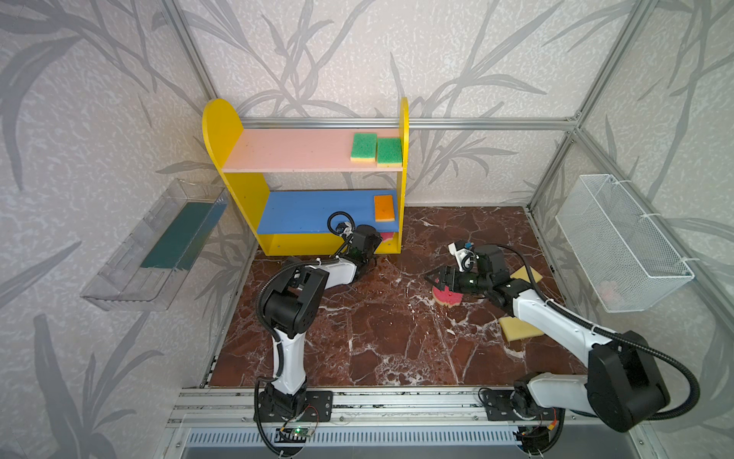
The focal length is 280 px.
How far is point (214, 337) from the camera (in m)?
0.923
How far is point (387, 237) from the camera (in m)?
1.022
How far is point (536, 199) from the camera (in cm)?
123.6
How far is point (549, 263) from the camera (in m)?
1.076
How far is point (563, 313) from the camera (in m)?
0.524
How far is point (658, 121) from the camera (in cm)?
70.8
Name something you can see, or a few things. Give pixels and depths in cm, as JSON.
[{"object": "pink object in basket", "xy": [609, 294], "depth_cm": 74.4}, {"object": "white wire mesh basket", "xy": [636, 270], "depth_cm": 62.4}]
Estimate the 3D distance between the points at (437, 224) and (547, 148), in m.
0.502
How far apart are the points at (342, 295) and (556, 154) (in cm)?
95.2
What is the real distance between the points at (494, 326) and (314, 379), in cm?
57.4
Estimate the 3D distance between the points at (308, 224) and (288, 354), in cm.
49.2
